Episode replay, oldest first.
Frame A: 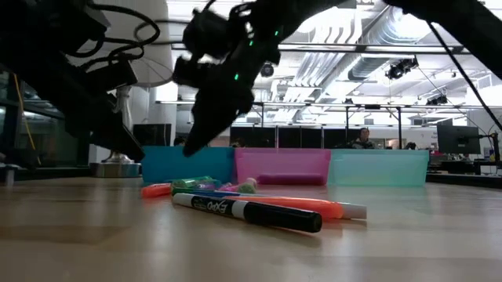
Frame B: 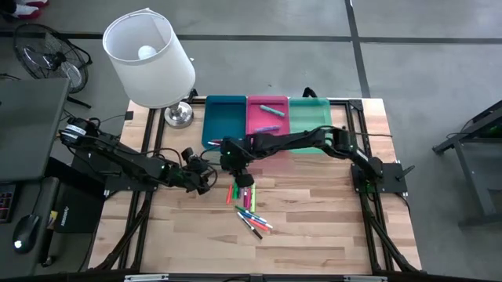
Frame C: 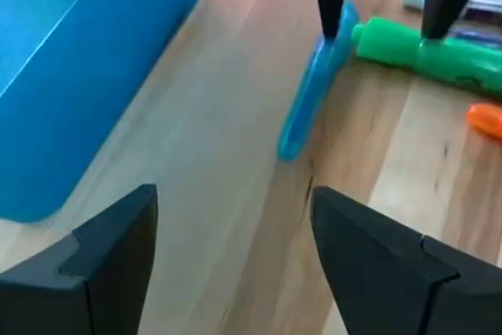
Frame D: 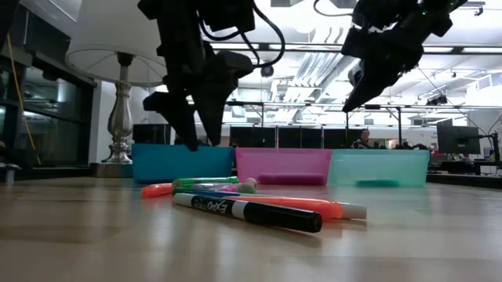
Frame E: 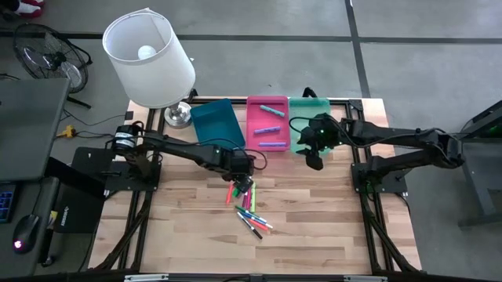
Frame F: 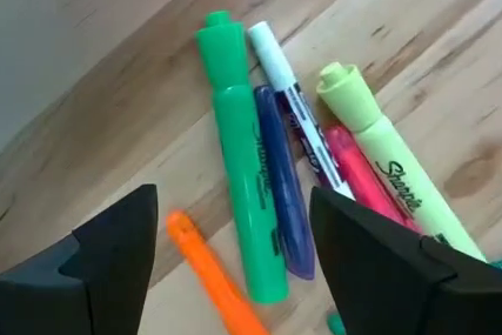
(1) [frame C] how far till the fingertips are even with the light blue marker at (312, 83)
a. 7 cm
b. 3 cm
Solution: a
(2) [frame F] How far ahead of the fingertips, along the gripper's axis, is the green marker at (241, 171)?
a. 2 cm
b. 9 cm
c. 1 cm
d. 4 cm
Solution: d
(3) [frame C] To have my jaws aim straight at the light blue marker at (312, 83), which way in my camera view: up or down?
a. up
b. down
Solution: a
